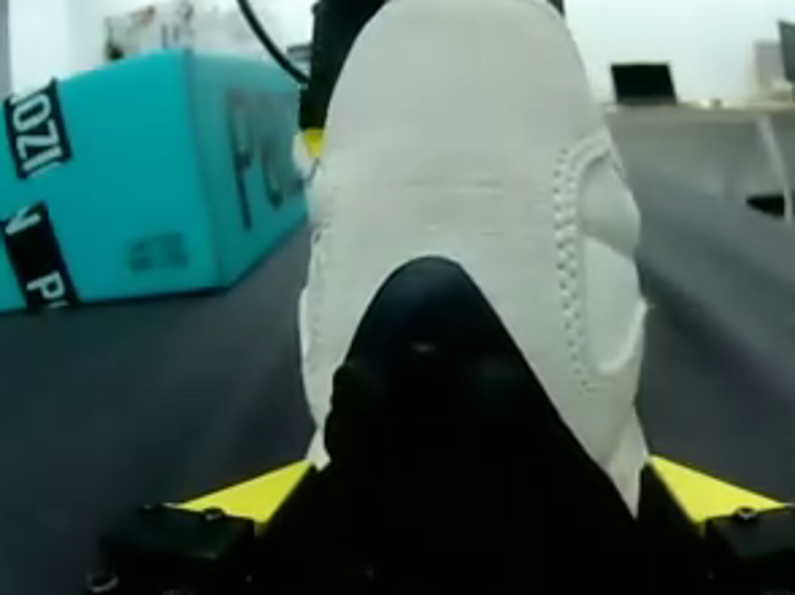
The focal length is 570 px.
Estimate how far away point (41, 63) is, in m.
2.613
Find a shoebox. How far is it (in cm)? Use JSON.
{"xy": [136, 177], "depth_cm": 31.3}
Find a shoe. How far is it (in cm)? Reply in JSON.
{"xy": [471, 155], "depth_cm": 9.1}
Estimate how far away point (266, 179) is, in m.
0.434
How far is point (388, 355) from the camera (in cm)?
8.4
